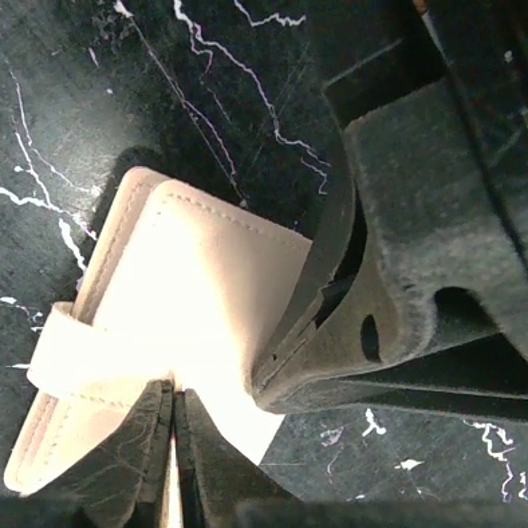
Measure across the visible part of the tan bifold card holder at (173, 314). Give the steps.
Real size ≈ 5.9 cm
Opposite edges: (46, 322), (250, 369)
Size in the image = √((250 − 46)² + (369 − 322)²) = 209 px
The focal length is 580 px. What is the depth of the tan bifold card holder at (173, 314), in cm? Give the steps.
Distance = focal length × real size / size in the image = 580 × 5.9 / 209 = 16.4 cm
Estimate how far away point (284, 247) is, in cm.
15.7
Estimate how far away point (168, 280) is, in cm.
15.0
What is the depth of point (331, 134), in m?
0.165
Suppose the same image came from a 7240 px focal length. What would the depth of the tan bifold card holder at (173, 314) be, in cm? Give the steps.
Distance = focal length × real size / size in the image = 7240 × 5.9 / 209 = 204.4 cm
